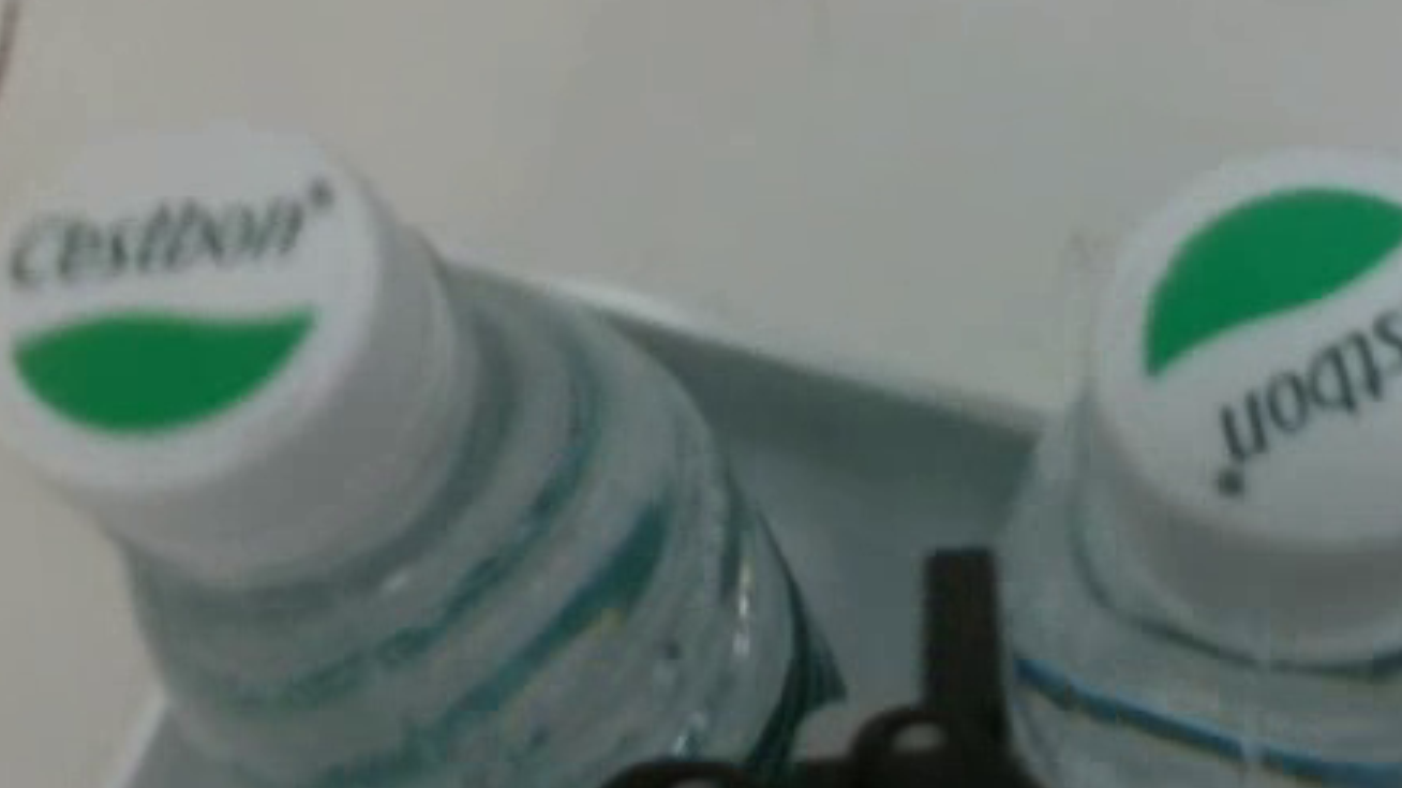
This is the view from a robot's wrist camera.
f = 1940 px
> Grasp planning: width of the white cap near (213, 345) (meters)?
0.036
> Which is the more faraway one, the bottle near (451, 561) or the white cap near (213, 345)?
bottle
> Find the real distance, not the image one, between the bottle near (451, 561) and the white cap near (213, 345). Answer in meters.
0.031
